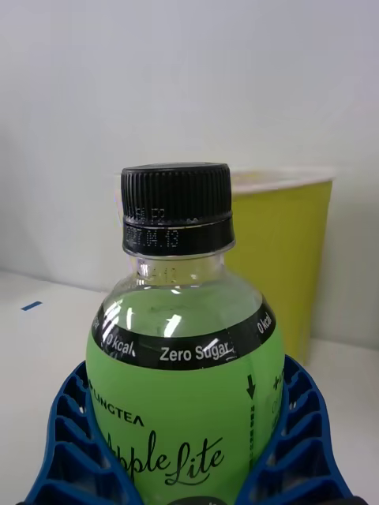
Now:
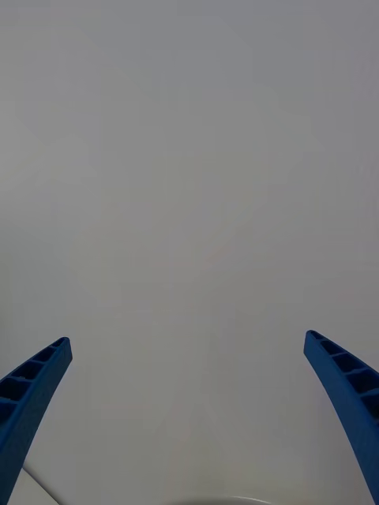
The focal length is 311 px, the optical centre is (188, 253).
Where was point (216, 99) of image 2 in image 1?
out of view
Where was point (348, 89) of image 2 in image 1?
out of view
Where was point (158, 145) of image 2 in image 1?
out of view
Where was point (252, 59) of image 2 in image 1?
out of view
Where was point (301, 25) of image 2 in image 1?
out of view
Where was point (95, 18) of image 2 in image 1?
out of view
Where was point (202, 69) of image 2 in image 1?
out of view
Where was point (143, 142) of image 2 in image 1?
out of view
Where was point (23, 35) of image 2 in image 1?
out of view
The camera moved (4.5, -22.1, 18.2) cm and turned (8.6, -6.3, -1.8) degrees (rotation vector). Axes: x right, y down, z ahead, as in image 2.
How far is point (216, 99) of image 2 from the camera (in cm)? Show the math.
In image 1: out of view, so can't triangulate
Depth by eye ≈ 34.5 cm
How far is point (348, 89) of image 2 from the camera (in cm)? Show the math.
In image 1: out of view, so can't triangulate
Depth by eye ≈ 29.9 cm
